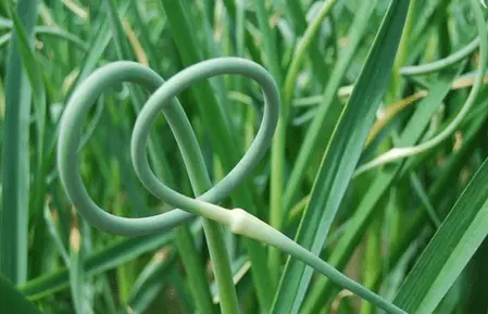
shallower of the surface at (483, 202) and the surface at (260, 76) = The surface at (260, 76).
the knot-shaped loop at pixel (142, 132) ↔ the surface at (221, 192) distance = 49 millimeters.
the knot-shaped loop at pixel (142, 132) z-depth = 342 millimeters.
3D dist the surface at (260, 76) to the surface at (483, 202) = 146 millimeters.
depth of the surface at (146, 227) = 357 millimeters.
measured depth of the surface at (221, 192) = 375 millimeters.
